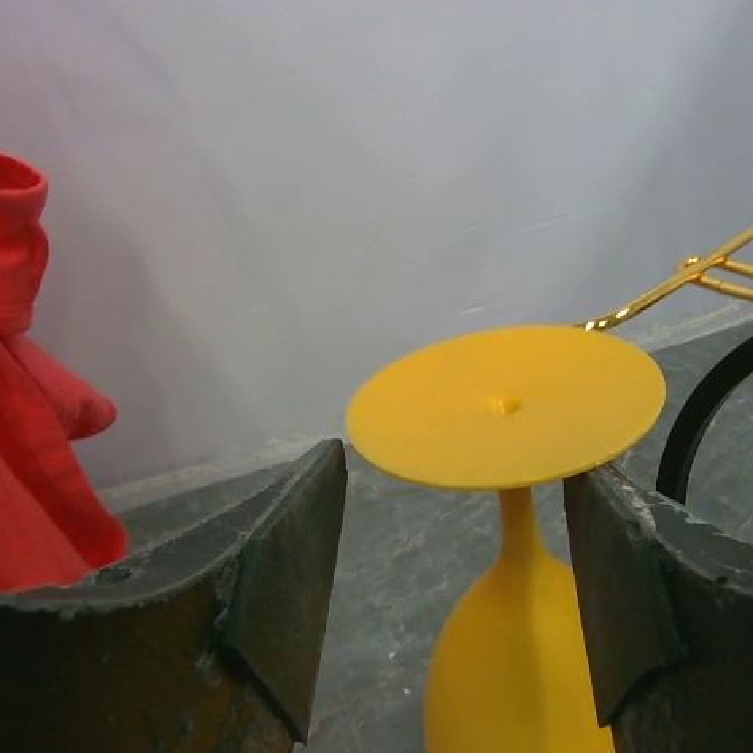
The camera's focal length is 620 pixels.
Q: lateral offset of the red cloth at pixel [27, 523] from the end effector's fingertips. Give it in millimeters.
Roughly 201 millimeters left.

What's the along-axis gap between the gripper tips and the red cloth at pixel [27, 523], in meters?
It's 0.050 meters.

